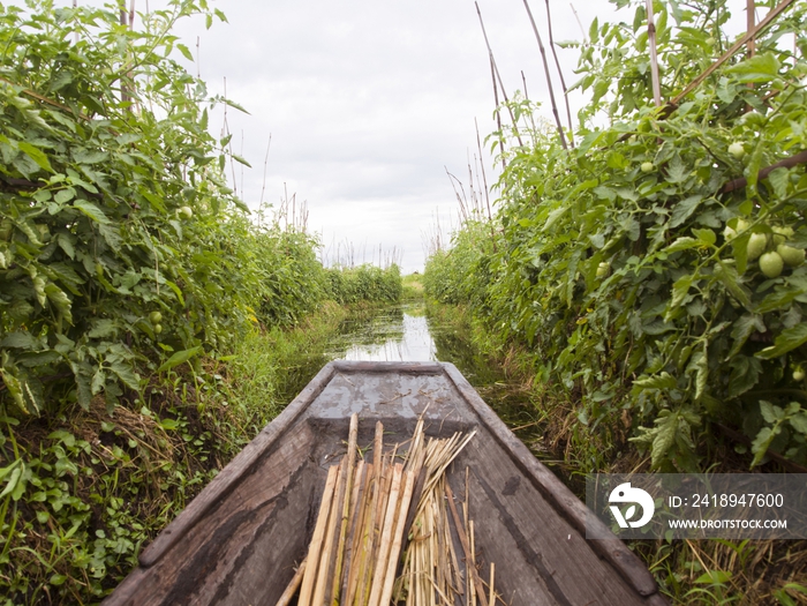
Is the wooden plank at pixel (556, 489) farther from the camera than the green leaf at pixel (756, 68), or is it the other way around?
It's the wooden plank.
